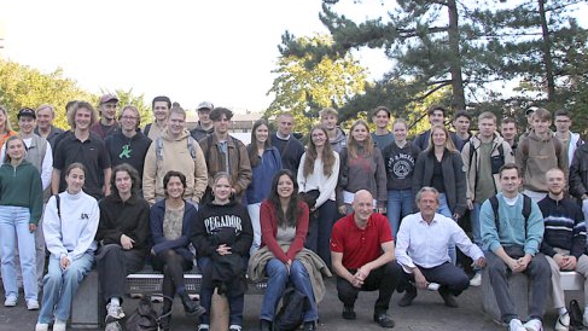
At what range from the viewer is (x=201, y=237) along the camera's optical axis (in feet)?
22.0

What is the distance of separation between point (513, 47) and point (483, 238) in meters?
11.6

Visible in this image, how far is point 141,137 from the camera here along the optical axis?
844 centimetres

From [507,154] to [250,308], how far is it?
3.66 meters

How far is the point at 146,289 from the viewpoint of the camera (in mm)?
6800

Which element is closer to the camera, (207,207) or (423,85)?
(207,207)

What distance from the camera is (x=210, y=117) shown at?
8.57 m

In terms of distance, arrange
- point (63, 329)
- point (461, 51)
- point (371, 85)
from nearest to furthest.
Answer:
point (63, 329) < point (461, 51) < point (371, 85)

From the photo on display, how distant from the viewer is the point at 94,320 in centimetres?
674

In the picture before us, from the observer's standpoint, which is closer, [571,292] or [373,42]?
[571,292]

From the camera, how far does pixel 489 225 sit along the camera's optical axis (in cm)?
723

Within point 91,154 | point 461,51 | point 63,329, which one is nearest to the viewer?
point 63,329

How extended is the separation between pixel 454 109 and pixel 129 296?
14.0m

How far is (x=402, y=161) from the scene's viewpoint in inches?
348

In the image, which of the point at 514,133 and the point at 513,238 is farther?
the point at 514,133

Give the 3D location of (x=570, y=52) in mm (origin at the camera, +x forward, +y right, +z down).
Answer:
(17126, 6437, -2630)

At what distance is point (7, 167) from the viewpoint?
7.45 meters

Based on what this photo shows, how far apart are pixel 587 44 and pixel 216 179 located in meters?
12.8

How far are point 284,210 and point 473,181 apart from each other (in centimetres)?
300

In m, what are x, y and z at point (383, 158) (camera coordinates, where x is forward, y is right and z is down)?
(8.77, 1.07, -0.08)

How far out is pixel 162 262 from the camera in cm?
677

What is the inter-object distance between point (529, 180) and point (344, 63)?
1202 inches

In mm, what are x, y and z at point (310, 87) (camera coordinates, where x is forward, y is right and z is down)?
(38777, 897, -4155)
